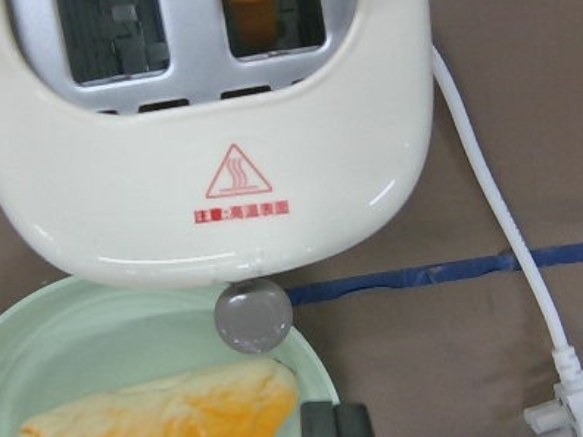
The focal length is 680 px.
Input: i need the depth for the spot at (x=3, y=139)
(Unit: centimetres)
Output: about 17.3 centimetres
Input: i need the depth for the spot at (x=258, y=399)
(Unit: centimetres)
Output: about 31.7 centimetres
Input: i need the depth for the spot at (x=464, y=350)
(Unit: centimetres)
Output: about 35.8 centimetres
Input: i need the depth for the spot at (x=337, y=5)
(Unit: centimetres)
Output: about 17.6 centimetres
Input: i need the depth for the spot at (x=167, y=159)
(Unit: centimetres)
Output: about 17.6 centimetres
